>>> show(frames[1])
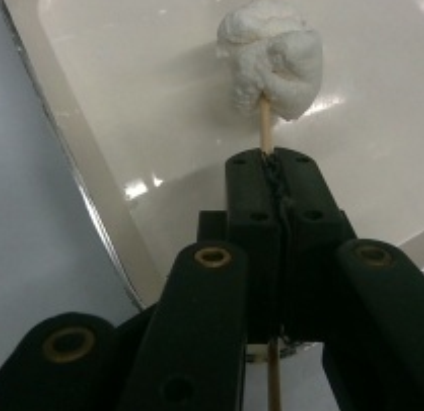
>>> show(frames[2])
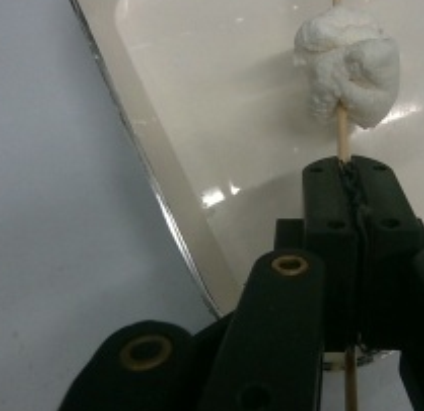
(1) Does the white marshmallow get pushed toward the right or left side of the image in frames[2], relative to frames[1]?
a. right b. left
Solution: a. right
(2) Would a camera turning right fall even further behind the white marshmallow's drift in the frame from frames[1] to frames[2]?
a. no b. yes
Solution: a. no
